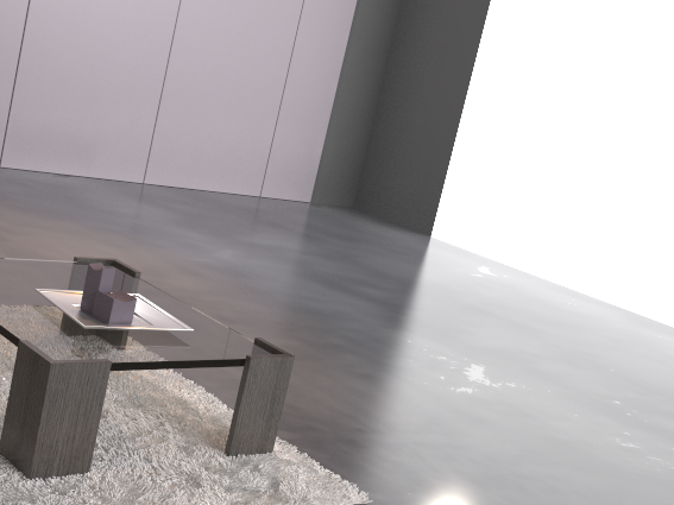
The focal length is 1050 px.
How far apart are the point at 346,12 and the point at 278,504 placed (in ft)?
18.9

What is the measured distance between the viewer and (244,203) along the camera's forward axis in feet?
23.6

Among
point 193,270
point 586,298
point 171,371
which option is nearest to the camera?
point 171,371

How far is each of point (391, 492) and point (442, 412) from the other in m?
0.82

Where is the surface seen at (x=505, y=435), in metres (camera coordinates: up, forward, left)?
(-0.60, 3.45, -0.56)

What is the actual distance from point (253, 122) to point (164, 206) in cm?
137

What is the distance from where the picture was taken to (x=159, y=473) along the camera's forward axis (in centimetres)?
249

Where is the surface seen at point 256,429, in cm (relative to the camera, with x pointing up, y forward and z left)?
(-46, 273, 21)

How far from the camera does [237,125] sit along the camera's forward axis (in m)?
7.37

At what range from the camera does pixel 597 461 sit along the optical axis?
3.40m

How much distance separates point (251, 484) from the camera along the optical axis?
2556mm

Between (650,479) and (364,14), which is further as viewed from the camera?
(364,14)

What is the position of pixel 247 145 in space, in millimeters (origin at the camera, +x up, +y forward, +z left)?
(756, 7479, 628)

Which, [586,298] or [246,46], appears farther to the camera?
[246,46]

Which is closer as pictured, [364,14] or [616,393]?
[616,393]

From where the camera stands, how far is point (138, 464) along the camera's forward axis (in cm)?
252

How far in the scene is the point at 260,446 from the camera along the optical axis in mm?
2759

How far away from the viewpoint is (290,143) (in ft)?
25.4

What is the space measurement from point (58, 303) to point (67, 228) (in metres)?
2.43

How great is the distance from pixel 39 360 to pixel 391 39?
624 cm

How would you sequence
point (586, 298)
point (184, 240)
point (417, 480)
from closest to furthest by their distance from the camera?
1. point (417, 480)
2. point (184, 240)
3. point (586, 298)

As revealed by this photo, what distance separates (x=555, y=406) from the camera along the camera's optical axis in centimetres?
393

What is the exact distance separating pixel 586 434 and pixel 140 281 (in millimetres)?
1640
